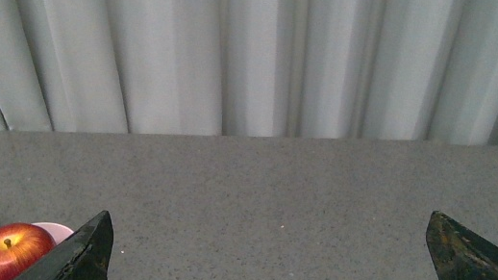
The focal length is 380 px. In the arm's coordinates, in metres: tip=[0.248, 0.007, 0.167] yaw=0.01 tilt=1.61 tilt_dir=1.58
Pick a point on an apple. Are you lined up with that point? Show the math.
Apple: at (6, 258)
Where the gripper would land if lowered vertically: below the image
Gap right in the image ≈ -0.221 m
Gap up in the image ≈ 0.176 m
Image right, in the arm's axes = (cos(yaw), sin(yaw)) = (cos(0.01), sin(0.01)) = (1.000, 0.010)
Image up, in the arm's axes = (-sin(yaw), cos(yaw)) = (-0.010, 1.000)
Move = gap right · image right + gap up · image up = -0.221 · (1.000, 0.010) + 0.176 · (-0.010, 1.000) = (-0.223, 0.174) m
New position = tip + move = (0.248, 0.007) + (-0.223, 0.174) = (0.025, 0.181) m
Length of the move = √((-0.223)² + 0.174²) = 0.283 m
Lined up (within 0.02 m)? 0.283 ≥ 0.02, so no
